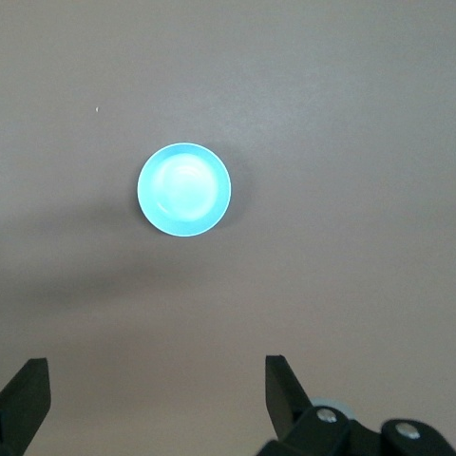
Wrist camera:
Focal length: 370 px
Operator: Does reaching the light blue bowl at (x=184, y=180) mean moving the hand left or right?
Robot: right
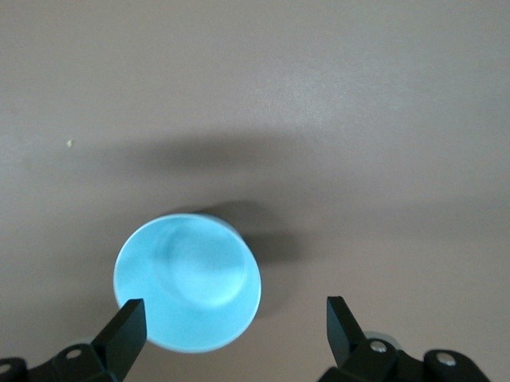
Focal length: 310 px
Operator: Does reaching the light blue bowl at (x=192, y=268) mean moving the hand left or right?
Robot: left
